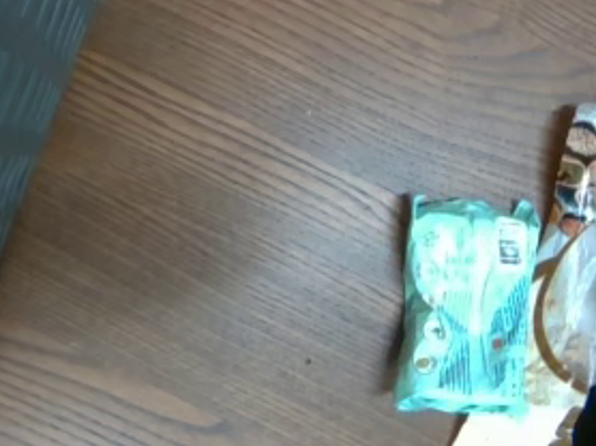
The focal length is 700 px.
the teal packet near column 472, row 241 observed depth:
38.9 centimeters
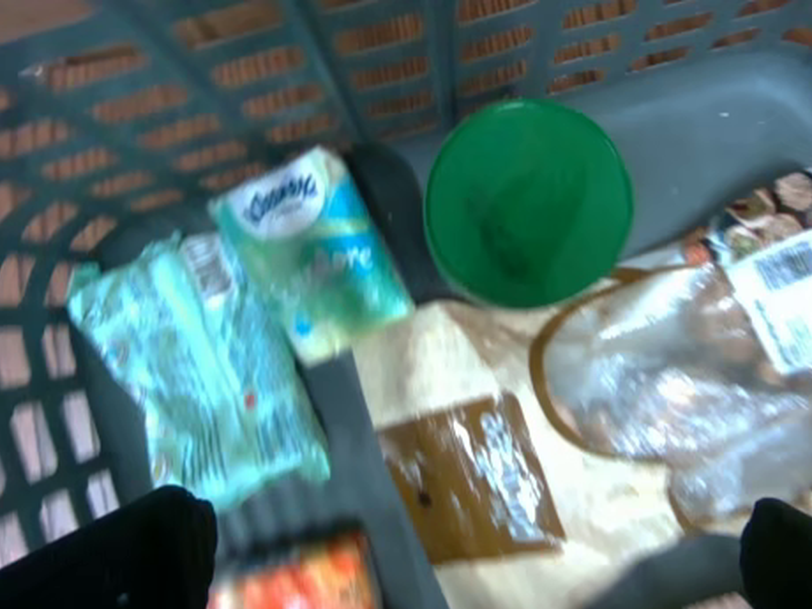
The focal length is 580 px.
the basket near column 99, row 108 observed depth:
16.0 centimeters
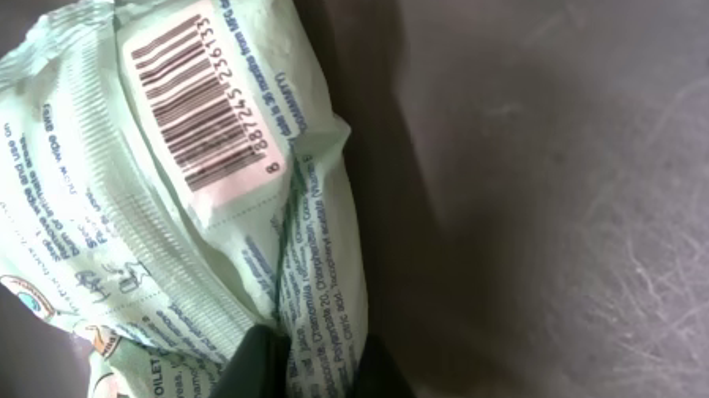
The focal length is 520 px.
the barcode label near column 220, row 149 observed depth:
8.5 centimeters
